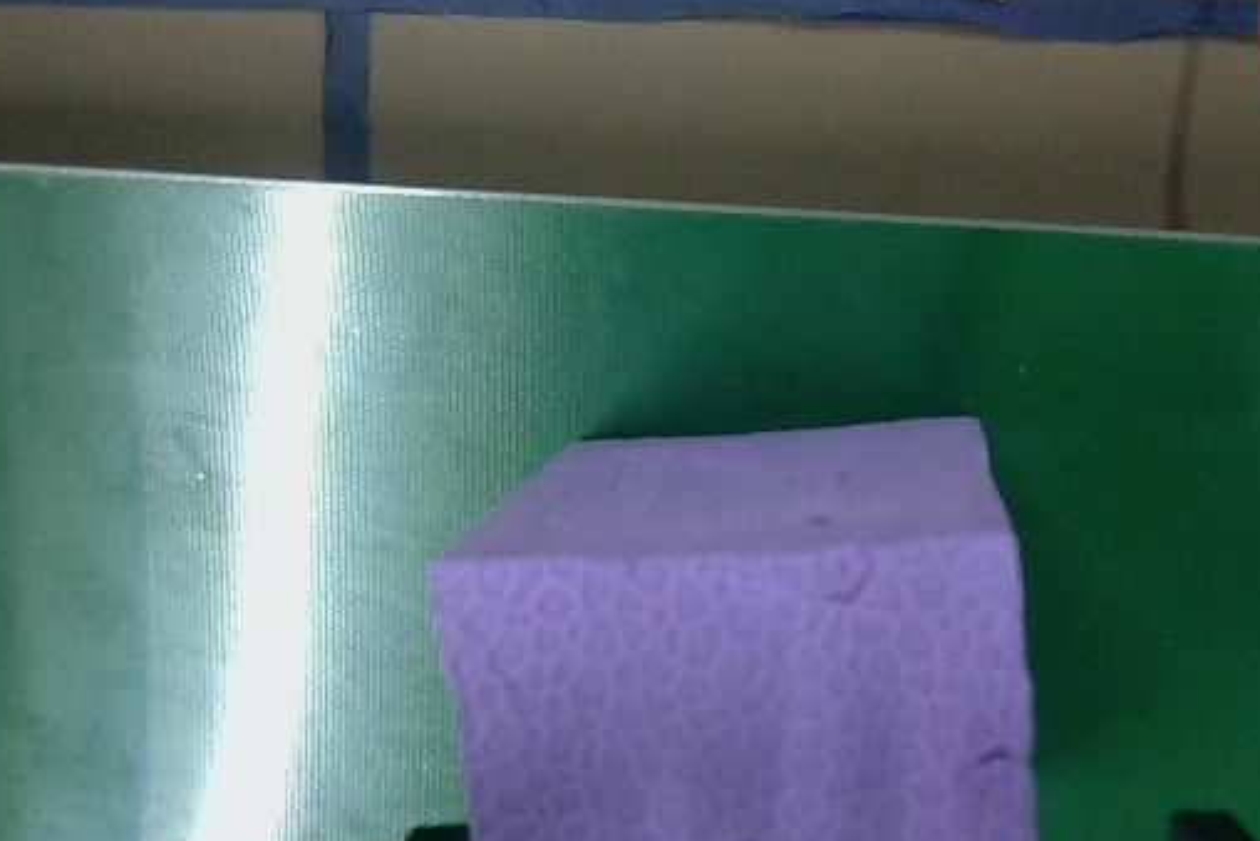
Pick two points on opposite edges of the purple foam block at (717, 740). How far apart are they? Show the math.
Real span ≈ 6.0 cm
Opposite edges: (464, 758), (1031, 719)
Apparent span = √((1031 - 464)² + (758 - 719)²) = 568 px
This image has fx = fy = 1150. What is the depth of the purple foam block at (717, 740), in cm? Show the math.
Distance = focal length × real span / apparent span = 1150 × 6.0 / 568 = 12.1 cm
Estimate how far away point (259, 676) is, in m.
0.181
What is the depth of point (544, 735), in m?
0.122
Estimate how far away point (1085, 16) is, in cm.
22.3
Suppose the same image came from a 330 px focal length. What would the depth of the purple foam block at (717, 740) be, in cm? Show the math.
Distance = focal length × real span / apparent span = 330 × 6.0 / 568 = 3.5 cm
